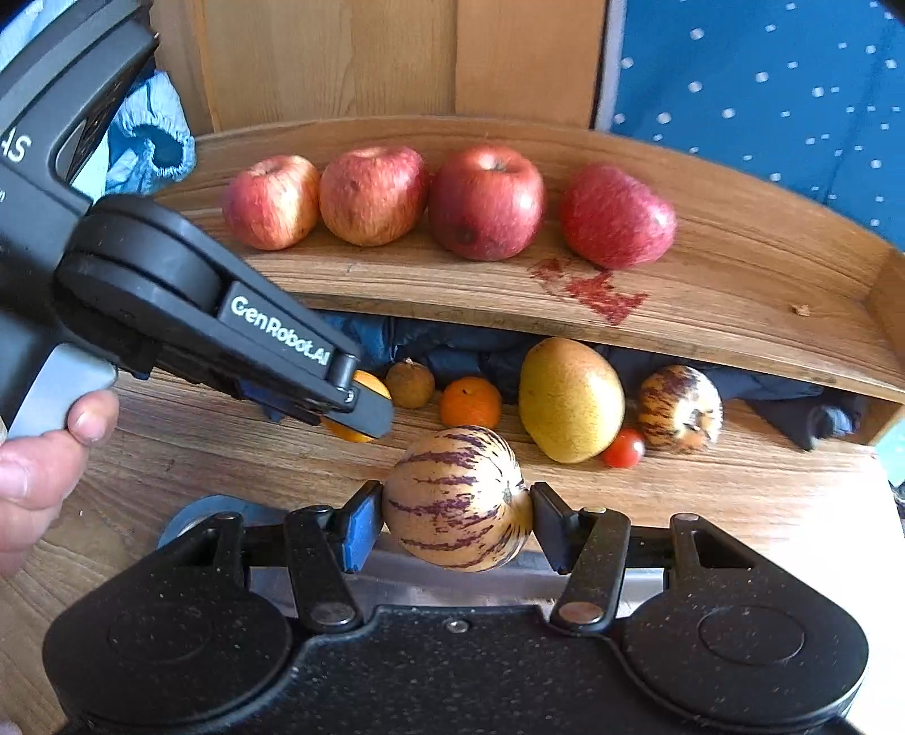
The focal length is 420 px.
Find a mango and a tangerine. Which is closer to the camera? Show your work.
Mango: pixel (572, 399), depth ≈ 19.0 cm
Tangerine: pixel (471, 403), depth ≈ 22.6 cm
Comparison: 19.0 < 22.6
Closer to the camera: mango
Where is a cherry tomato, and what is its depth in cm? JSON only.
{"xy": [624, 448], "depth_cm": 21.5}
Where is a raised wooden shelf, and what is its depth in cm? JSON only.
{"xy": [707, 294], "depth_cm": 22.6}
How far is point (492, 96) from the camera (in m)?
0.223
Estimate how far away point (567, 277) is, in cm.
22.9
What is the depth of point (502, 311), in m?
0.210
